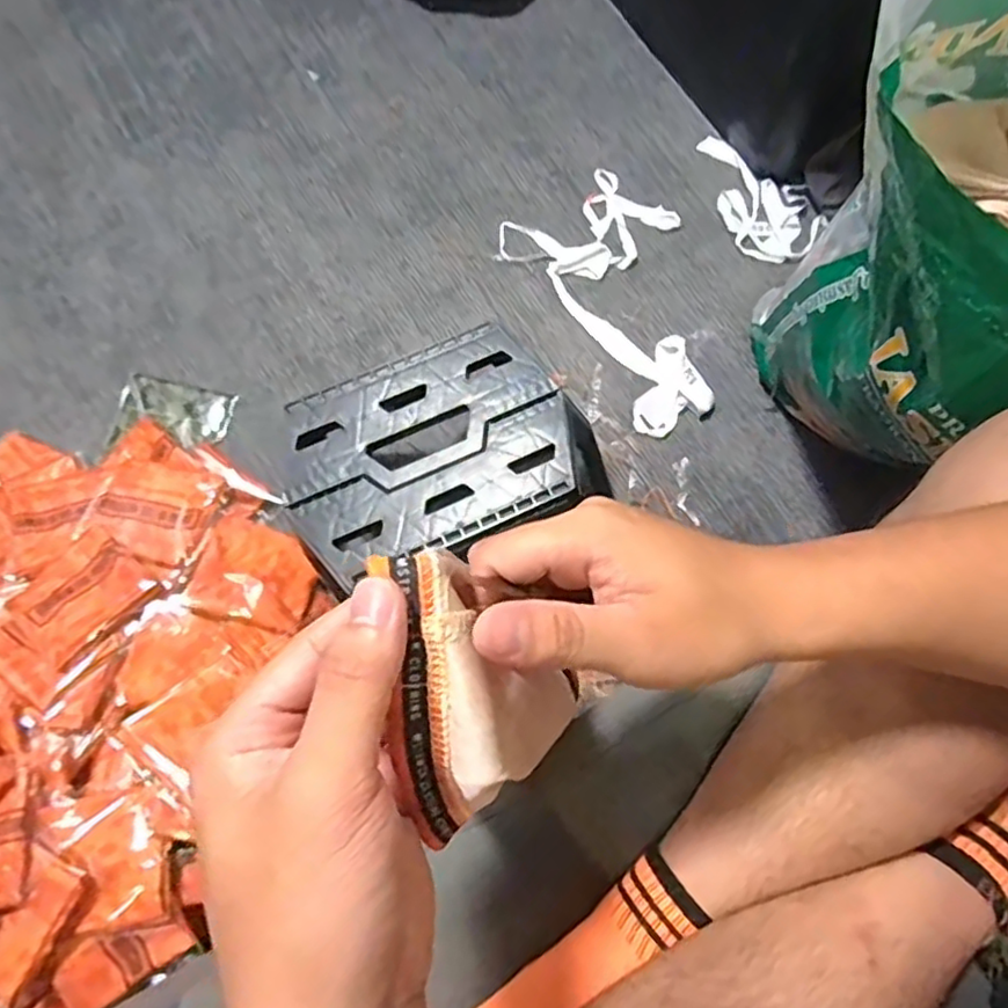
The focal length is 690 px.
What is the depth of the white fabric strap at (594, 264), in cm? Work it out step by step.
Endpoints: (502, 222), (674, 430)
Physical size ≈ 37.0 cm
Size in pixels = √((674 − 502)² + (430 − 222)²) = 270 px
Distance from the camera = focal length × physical size / size in pixels = 690 × 37.0 / 270 = 94.6 cm
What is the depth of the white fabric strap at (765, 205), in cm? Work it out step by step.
Endpoints: (697, 144), (825, 227)
Physical size ≈ 21.9 cm
Size in pixels = √((825 − 697)² + (227 − 144)²) = 153 px
Distance from the camera = focal length × physical size / size in pixels = 690 × 21.9 / 153 = 98.8 cm
